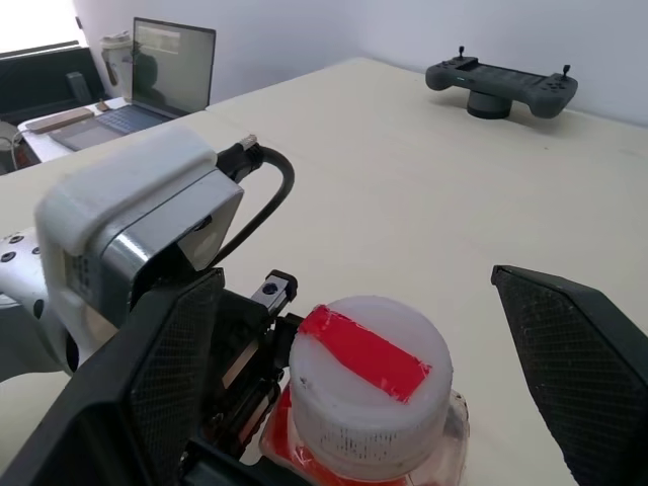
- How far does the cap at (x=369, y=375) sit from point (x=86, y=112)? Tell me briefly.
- ~1.186 m
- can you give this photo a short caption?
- robot gripper near a bottle on a pale table
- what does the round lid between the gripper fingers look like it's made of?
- it looks like it's made of white plastic.
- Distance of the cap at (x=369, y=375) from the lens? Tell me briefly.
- Maybe 0.102 m.
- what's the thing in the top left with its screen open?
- an open laptop
